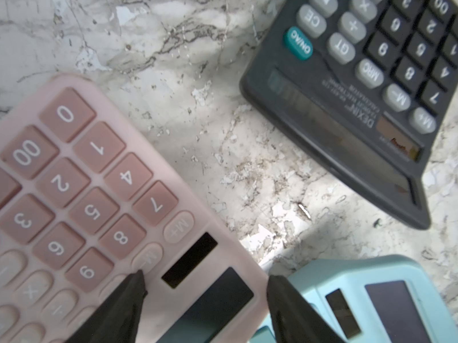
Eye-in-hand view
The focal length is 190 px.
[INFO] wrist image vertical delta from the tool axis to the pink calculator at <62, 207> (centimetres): up: 4.0
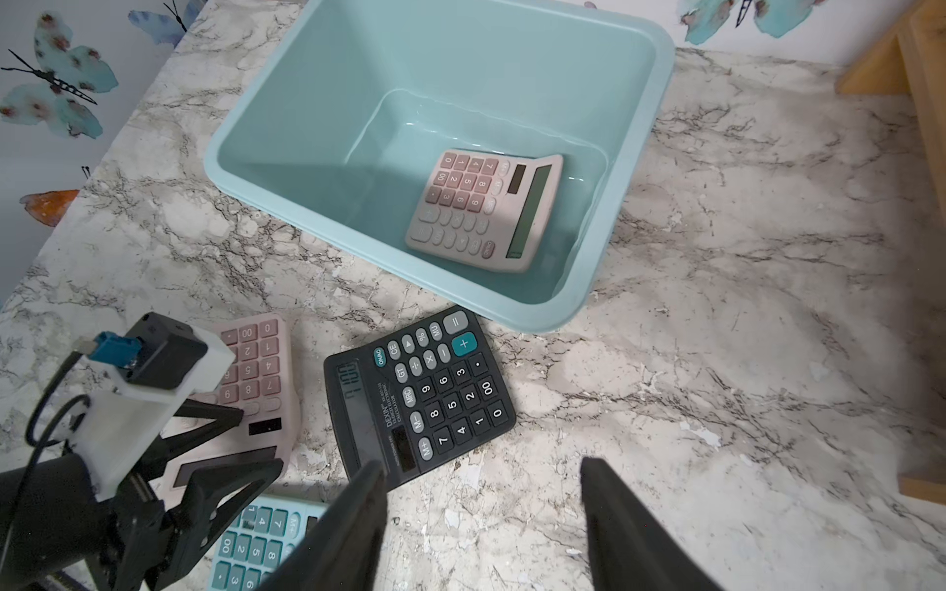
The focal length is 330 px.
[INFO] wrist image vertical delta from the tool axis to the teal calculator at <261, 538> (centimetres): down: 20.8
